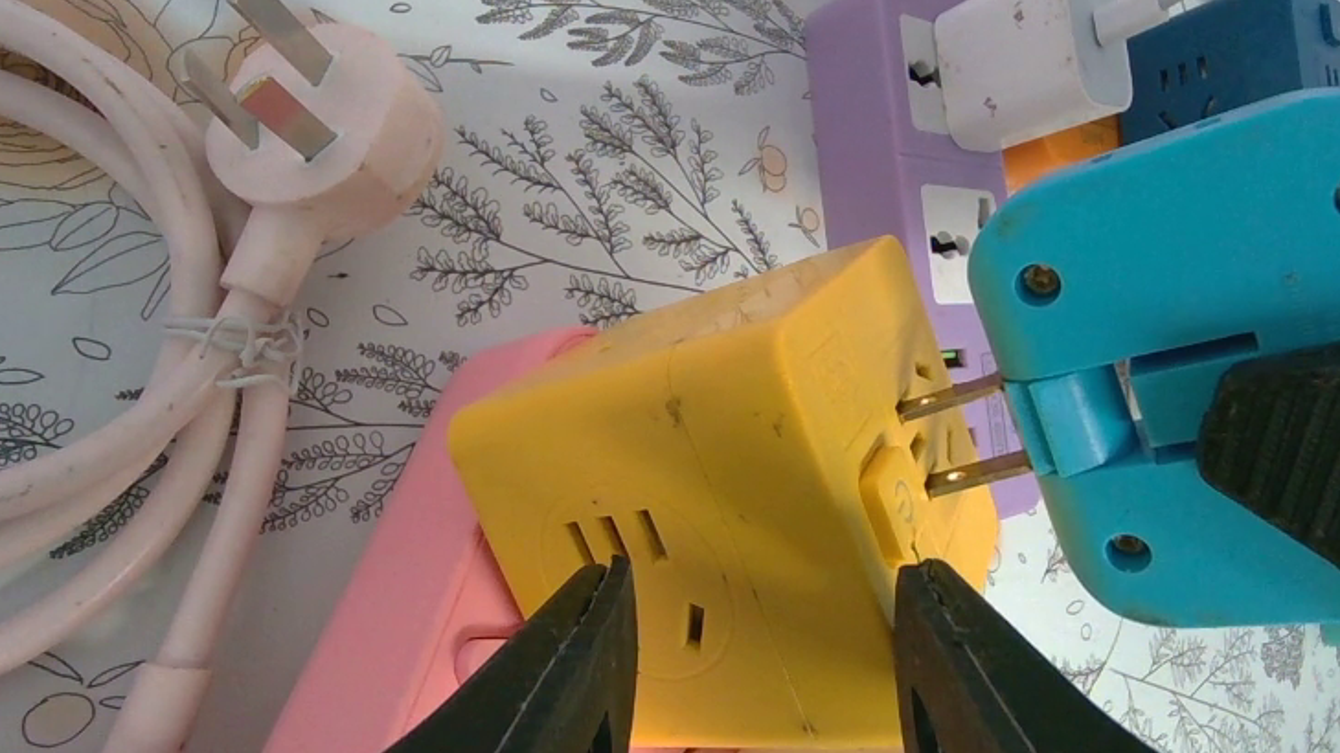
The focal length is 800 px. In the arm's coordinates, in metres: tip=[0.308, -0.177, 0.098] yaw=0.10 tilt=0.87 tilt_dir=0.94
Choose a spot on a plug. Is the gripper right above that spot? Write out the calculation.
Plug: pixel (329, 173)
Where the gripper would land: (742, 599)
Error right in the picture ≈ -0.041 m
Error up in the picture ≈ 0.064 m
Picture right, in the arm's axes = (cos(yaw), sin(yaw)) = (cos(0.10), sin(0.10)) = (0.995, 0.100)
Picture up, in the arm's axes = (-sin(yaw), cos(yaw)) = (-0.100, 0.995)
Move = error right * picture right + error up * picture up = -0.041 * (0.995, 0.100) + 0.064 * (-0.100, 0.995) = (-0.047, 0.060) m
Target = tip + move = (0.308, -0.177) + (-0.047, 0.060) = (0.261, -0.117) m
Distance to move = sqrt((-0.047)^2 + 0.060^2) = 0.076 m
Lined up (within 0.02 m)? 0.076 >= 0.02, so no
